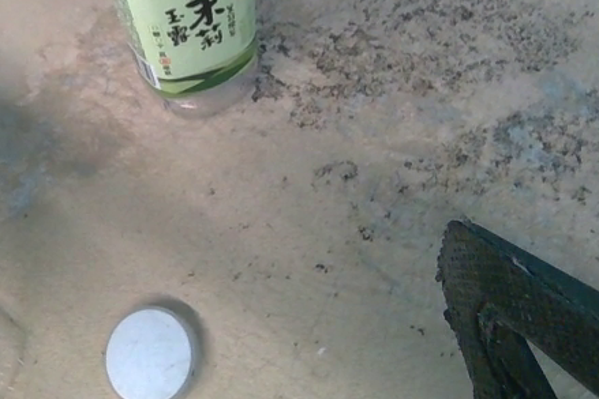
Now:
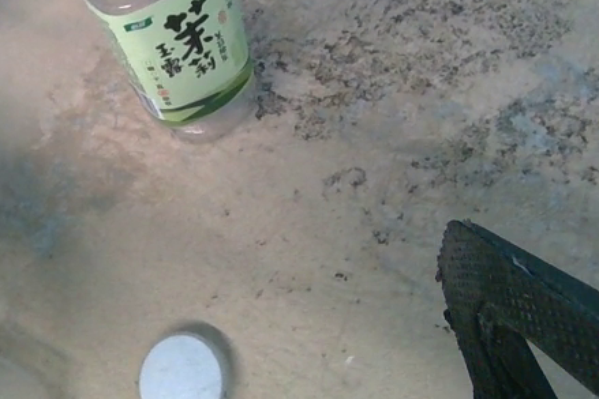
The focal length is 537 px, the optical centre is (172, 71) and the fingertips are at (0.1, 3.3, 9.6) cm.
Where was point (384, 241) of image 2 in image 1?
[368, 238]
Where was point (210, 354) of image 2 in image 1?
[182, 331]
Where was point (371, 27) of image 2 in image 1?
[379, 22]
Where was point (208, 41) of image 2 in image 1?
[219, 13]
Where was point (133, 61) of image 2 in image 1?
[138, 24]
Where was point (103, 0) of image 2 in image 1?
out of view
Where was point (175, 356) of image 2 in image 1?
[146, 329]
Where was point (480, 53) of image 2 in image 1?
[486, 62]
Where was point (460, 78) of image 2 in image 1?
[462, 84]
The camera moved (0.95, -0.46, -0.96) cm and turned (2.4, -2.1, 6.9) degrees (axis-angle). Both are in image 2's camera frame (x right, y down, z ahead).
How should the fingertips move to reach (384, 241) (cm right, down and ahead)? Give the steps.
Same point in image 1: (368, 238)
Lens distortion: small
Corrected for the turn = (368, 238) rotated by (-2.4, 2.1, -6.9) degrees = (414, 239)
Shift in x = 414 - 384 = 30 px
Pixels from centre = 414 - 172 = 242 px
Depth = (focal length * move right - pixels from centre * move ahead) / shift = (537 * 0.95 - 242 * (-0.96)) / 30 = (510.15 - (-232.32)) / 30 = 742.47 / 30 = 24.7 cm
Right of the camera = (x - centre x) * depth / focal length = (384 - 172) * 24.7 / 537 = 9.8 cm
Down from the camera = (y - centre y) * depth / focal length = (241 - 71) * 24.7 / 537 = 7.8 cm
Offset = (right, down, depth) - fingertips = (9.8, 7.8, 24.7) - (0.1, 3.3, 9.6) = (9.7, 4.5, 15.1) cm
If I closed now, would that point be between the fingertips? no
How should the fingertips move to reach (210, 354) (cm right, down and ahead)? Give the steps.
Same point in image 1: (182, 331)
Lens distortion: small
Corrected for the turn = (182, 331) rotated by (-2.4, 2.1, -6.9) degrees = (235, 356)
Shift in x = 235 - 210 = 25 px
Pixels from centre = 235 - 172 = 63 px
Depth = (focal length * move right - pixels from centre * move ahead) / shift = (537 * 0.95 - 63 * (-0.96)) / 25 = (510.15 - (-60.48)) / 25 = 570.63 / 25 = 22.8 cm
Right of the camera ~ 1.7 cm
Down from the camera ~ 12.2 cm
Offset = (right, down, depth) - fingertips = (1.7, 12.2, 22.8) - (0.1, 3.3, 9.6) = (1.6, 8.9, 13.2) cm
If I closed now, would that point be between the fingertips? no
